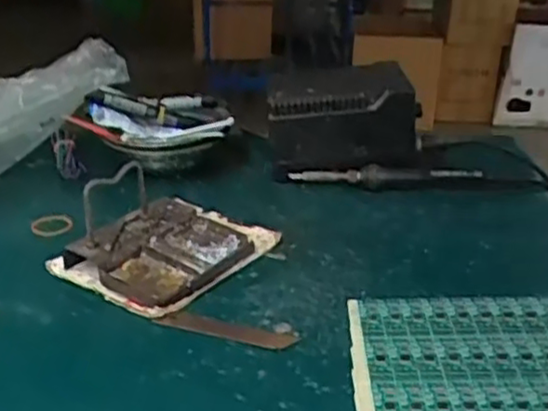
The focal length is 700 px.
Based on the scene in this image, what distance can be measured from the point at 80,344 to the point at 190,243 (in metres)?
0.141

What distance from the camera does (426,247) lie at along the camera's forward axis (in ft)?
1.911

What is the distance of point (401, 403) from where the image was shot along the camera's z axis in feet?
1.077

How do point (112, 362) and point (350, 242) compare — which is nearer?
point (112, 362)

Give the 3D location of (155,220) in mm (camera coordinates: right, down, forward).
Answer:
(-96, 12, 569)

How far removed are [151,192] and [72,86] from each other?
0.446 feet

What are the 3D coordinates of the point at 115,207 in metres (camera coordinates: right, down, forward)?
(-0.152, 0.002, 0.672)

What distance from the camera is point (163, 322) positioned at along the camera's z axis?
18.98 inches

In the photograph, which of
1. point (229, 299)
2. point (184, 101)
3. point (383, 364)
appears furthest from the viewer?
point (184, 101)

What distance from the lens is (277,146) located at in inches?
27.99

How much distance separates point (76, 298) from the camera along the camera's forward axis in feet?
1.675

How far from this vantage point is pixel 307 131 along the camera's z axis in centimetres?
68.6

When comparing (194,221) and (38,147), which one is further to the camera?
(38,147)

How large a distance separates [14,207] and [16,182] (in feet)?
0.172

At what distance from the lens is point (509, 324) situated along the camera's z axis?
377mm

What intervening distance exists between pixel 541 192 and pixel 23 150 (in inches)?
20.29

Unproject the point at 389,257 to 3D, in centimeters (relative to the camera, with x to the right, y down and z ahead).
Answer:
(9.4, 4.2, 57.6)

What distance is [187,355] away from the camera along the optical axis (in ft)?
1.473

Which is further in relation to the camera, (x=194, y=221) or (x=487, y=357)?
(x=194, y=221)

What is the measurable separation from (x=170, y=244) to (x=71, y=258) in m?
0.079

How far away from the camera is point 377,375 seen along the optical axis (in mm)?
346

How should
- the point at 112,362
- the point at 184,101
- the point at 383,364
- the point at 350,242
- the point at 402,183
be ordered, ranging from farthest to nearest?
the point at 184,101 > the point at 402,183 > the point at 350,242 > the point at 112,362 > the point at 383,364

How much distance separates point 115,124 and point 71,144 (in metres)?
0.075
